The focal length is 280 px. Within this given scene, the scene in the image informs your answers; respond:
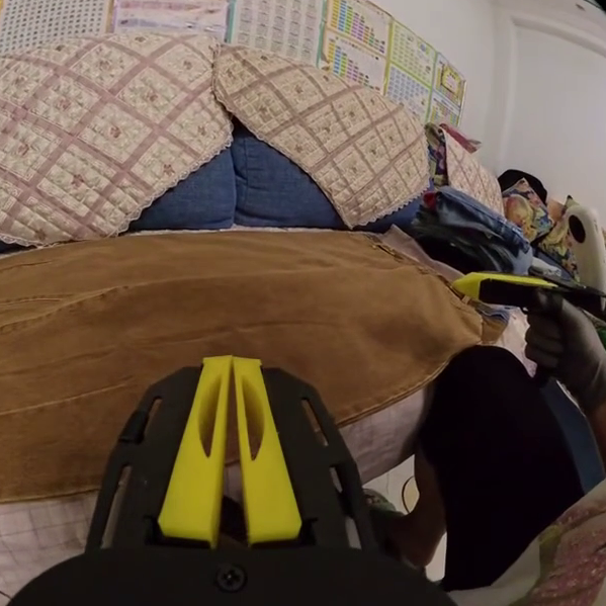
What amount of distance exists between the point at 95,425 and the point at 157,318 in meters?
0.27

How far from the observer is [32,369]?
0.33m

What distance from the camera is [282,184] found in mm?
1300

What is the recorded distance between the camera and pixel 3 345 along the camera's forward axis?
33.9cm

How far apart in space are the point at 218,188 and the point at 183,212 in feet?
0.63

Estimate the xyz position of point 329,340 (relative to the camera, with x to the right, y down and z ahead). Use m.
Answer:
(0.058, 0.078, 0.613)

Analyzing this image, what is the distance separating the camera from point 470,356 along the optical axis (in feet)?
2.05

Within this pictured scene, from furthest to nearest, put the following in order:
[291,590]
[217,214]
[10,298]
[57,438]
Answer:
[217,214], [10,298], [57,438], [291,590]

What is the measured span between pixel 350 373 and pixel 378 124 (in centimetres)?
159.7

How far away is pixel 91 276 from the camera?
616 millimetres

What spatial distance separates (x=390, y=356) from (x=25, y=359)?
74.4 centimetres

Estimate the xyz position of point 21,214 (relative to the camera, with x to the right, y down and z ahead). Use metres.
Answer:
(-0.917, -0.370, 0.642)

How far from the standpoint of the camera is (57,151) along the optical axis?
0.68 meters

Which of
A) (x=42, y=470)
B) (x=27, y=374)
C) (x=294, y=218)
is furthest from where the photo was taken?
(x=294, y=218)

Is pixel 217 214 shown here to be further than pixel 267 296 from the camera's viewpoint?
Yes

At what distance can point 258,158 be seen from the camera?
1.24 metres

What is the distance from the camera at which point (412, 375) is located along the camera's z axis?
1.935ft

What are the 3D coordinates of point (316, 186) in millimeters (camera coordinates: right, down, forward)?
(81, -564, 1363)

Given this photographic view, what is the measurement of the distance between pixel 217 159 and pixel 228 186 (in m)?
0.13

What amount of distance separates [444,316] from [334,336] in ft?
1.51

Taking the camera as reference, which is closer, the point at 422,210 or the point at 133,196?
the point at 133,196

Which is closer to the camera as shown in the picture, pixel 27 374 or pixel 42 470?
pixel 42 470

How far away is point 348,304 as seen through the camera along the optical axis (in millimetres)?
753
